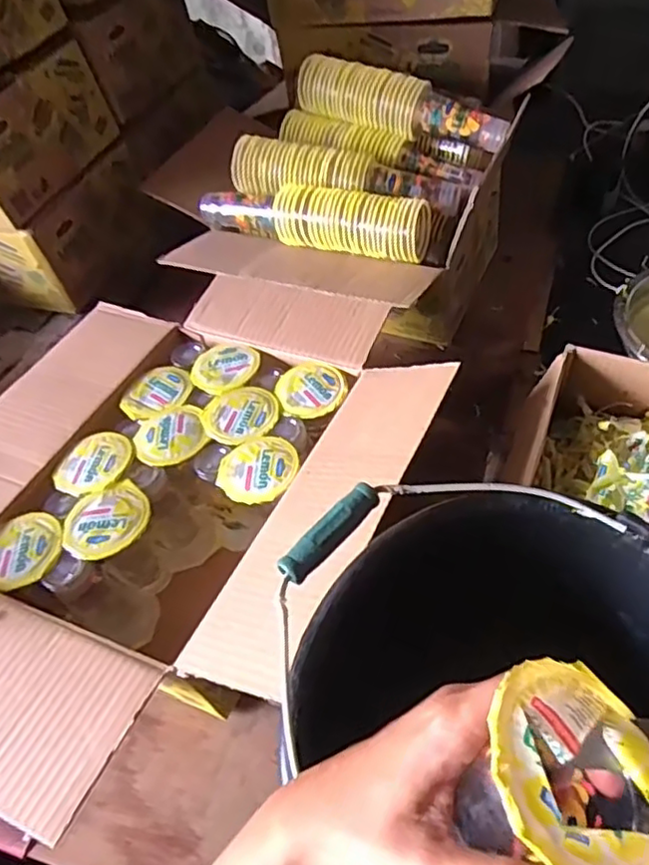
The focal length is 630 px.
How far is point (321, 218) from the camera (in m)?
0.748
